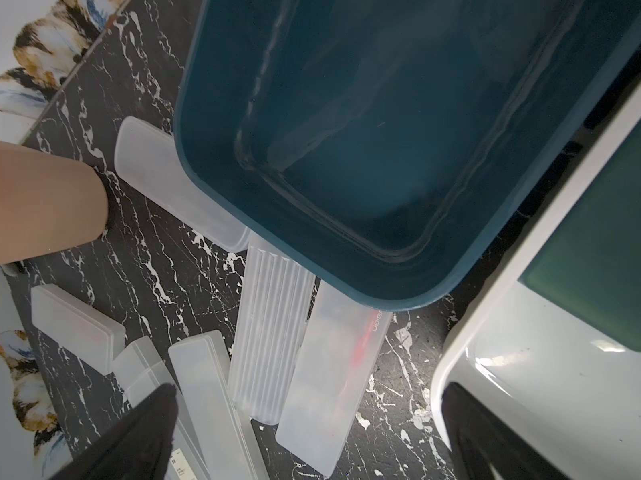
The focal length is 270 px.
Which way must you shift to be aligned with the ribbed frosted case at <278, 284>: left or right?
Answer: Measured against the claw, the ribbed frosted case at <278, 284> lies left.
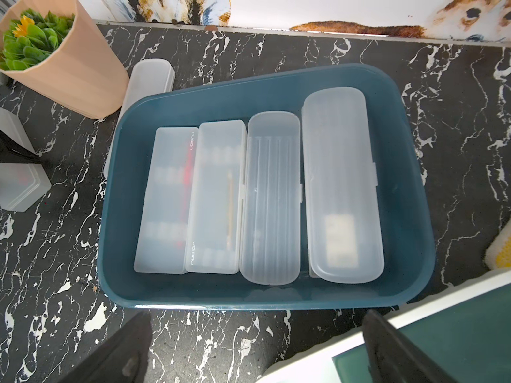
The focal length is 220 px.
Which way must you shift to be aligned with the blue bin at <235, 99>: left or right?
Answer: Measured against the claw, the blue bin at <235, 99> lies left.
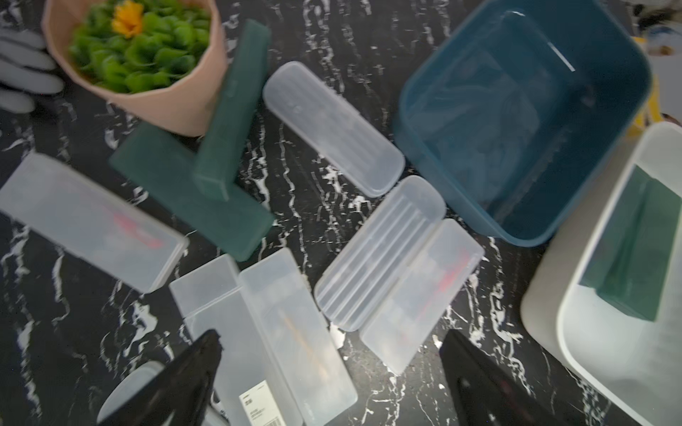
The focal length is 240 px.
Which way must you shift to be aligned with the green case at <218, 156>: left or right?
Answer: Measured against the claw, the green case at <218, 156> lies left.
